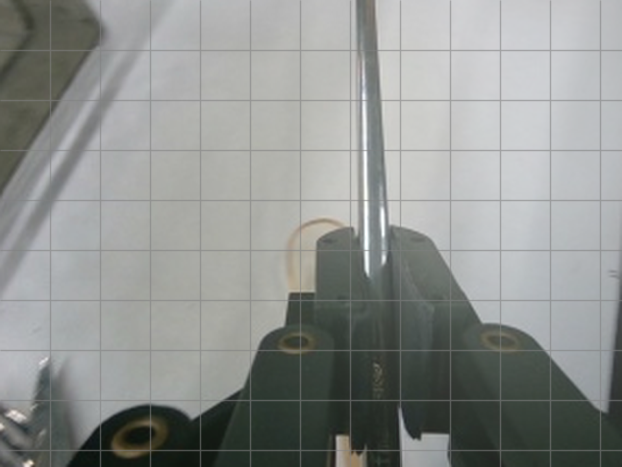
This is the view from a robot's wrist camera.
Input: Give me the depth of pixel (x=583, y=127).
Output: about 18.1 cm
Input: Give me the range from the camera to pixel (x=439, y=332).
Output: about 7.5 cm
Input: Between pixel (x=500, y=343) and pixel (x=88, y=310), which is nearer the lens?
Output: pixel (x=500, y=343)
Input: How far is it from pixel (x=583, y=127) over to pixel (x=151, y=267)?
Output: about 17.8 cm
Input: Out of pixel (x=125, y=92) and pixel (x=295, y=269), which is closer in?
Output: pixel (x=295, y=269)
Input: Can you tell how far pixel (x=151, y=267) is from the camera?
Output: about 18.6 cm
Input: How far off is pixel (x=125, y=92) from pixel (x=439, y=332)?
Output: about 20.0 cm
